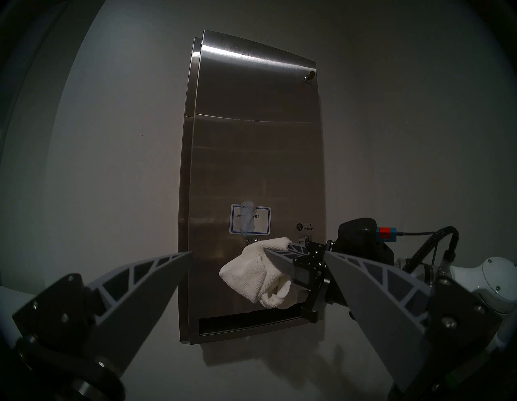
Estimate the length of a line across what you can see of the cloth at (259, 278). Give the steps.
Actual span ≈ 9.7 cm
Endpoints: (251, 243), (267, 308)
Span in pixels = √((267 - 251)² + (308 - 243)²) = 67 px
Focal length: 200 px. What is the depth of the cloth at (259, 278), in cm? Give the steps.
Depth = focal length · actual span / span in pixels = 200 · 9.7 / 67 = 29.0 cm
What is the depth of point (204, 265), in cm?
36.0
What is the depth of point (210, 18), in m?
0.467
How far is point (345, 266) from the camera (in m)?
0.090
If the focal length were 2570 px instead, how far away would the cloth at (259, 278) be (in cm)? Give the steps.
Depth = focal length · actual span / span in pixels = 2570 · 9.7 / 67 = 372.1 cm
